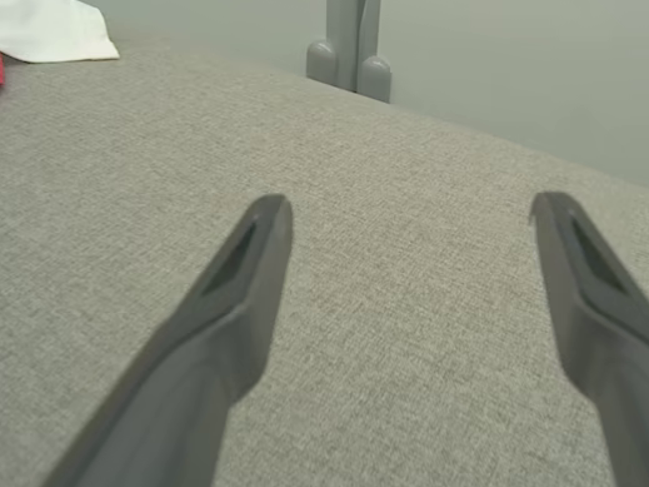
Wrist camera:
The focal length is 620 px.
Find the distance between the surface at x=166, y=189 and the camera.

25.5 centimeters

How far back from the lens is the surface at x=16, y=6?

36.8 centimeters

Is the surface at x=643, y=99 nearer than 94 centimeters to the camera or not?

yep

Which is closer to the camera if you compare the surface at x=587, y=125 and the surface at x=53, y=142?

the surface at x=53, y=142

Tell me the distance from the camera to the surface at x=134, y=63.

36.8 centimeters

